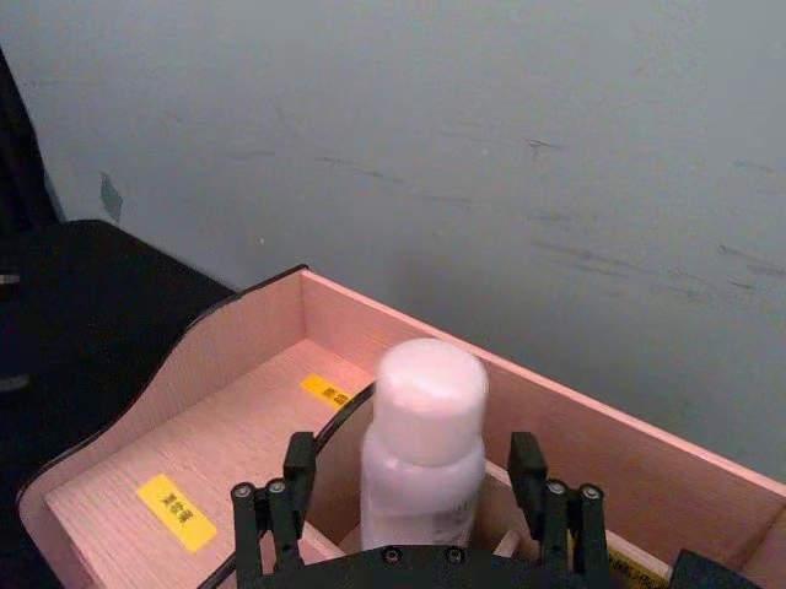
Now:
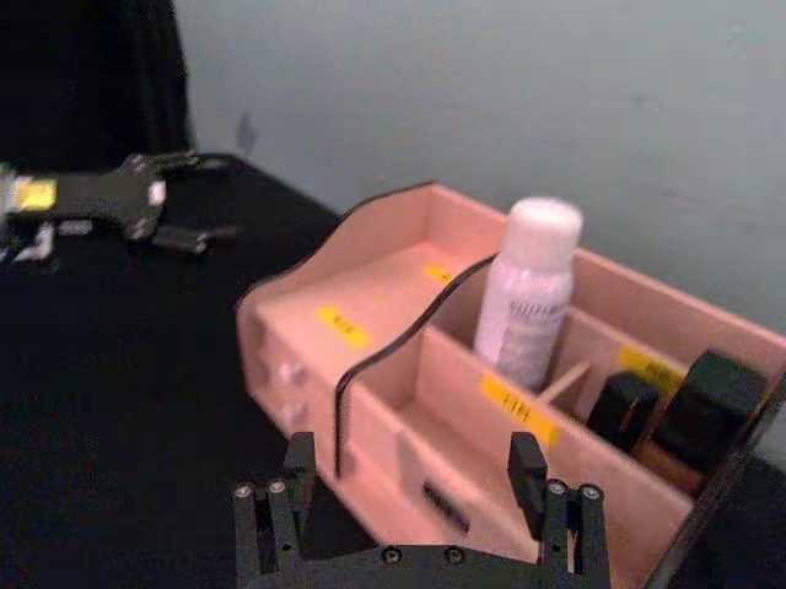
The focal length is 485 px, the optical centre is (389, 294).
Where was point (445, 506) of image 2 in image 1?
out of view
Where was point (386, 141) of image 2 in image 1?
[259, 202]
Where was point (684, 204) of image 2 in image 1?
[612, 268]
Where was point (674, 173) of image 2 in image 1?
[595, 232]
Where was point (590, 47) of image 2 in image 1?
[472, 83]
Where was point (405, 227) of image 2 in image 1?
[274, 328]
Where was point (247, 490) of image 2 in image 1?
on the gripper
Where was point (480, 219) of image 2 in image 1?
[364, 313]
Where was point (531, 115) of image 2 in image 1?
[416, 168]
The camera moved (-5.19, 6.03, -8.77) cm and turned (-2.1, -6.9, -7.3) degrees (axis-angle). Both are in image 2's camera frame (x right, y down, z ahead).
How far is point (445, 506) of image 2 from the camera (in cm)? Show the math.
Same point in image 1: out of view, so can't triangulate
Estimated depth ≈ 23.5 cm
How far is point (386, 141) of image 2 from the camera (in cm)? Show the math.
Same point in image 1: (259, 202)
Lens distortion: small
Corrected for the turn = (259, 202) rotated by (2.1, 6.9, 7.3) degrees = (333, 174)
Disparity in x = 333 − 386 = -53 px
Pixels from centre = 333 − 389 = -56 px
Depth = (focal length × move right − pixels from centre × move ahead) ÷ disparity = (485 × (-5.19) − (-56) × (-8.77)) ÷ (-53) = (-2517.15 − 491.12) ÷ (-53) = -3008.27 ÷ (-53) = 56.8 cm
